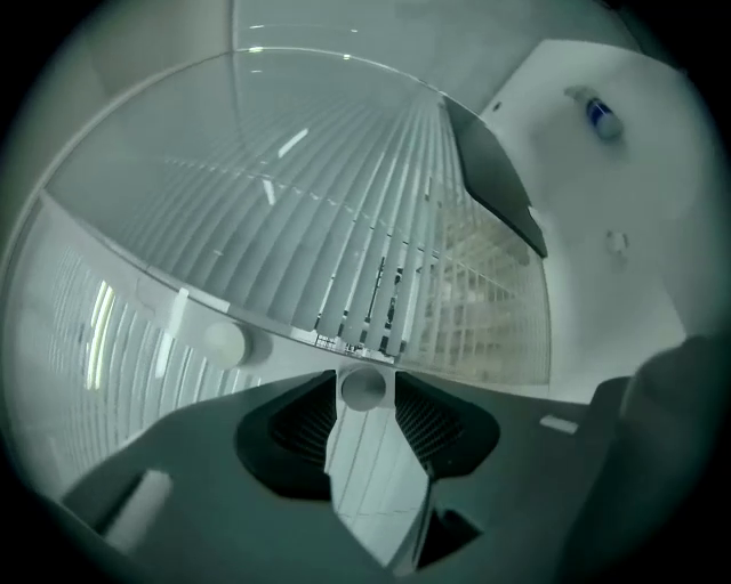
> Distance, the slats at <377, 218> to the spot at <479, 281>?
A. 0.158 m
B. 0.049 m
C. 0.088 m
A
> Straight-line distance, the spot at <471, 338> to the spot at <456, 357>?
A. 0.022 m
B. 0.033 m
B
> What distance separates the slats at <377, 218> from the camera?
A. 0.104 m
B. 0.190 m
B
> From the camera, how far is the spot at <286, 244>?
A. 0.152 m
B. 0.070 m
A
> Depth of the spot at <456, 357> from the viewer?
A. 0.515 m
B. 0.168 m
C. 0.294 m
B
